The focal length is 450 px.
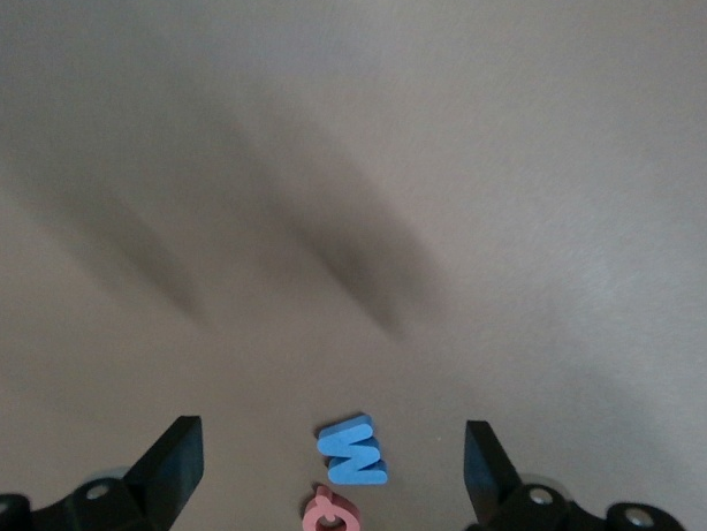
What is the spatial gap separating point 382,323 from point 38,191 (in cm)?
17.5

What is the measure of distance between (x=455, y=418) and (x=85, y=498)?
170 mm

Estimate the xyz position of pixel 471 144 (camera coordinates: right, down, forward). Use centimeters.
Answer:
(4.9, -5.1, 18.6)

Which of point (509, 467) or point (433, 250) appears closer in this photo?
point (509, 467)

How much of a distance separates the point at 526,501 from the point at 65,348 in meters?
0.238

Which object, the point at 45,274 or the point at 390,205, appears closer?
the point at 390,205

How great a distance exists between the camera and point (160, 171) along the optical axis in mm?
205

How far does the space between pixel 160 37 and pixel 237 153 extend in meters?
0.056

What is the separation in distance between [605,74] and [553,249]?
72mm

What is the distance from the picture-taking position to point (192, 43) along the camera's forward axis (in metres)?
0.187

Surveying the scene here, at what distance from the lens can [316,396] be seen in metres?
0.230

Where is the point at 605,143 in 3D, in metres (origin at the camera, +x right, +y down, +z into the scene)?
(0.103, -0.050, 0.180)

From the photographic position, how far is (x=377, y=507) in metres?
0.247

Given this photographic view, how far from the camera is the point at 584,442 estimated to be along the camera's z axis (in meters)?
0.221

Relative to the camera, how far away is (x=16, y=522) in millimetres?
95

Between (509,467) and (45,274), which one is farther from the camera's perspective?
(45,274)

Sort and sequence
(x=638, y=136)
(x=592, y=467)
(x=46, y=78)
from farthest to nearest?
(x=592, y=467) > (x=46, y=78) > (x=638, y=136)

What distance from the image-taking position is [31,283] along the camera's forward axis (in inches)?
9.02

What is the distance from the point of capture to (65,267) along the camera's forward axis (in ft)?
0.736

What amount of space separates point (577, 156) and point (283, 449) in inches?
8.07

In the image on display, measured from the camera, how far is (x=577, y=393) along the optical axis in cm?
21.4

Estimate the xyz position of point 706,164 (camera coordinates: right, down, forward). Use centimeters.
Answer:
(14.4, -4.1, 17.8)

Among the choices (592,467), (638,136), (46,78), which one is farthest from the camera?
(592,467)
